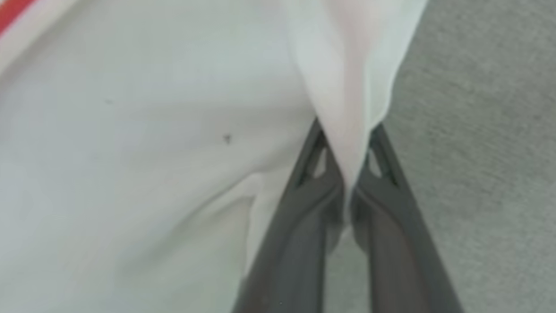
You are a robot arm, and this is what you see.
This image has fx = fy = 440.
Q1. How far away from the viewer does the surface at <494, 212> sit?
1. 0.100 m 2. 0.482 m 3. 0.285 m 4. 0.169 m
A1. 4

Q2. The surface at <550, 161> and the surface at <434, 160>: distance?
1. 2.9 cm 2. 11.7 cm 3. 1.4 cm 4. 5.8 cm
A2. 4

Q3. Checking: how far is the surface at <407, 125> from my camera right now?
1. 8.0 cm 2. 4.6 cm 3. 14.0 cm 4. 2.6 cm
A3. 3

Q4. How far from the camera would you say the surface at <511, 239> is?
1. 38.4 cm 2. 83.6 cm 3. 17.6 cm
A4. 3

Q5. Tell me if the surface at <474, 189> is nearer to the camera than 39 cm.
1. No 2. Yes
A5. 2

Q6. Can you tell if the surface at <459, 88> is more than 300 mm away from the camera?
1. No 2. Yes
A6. 1

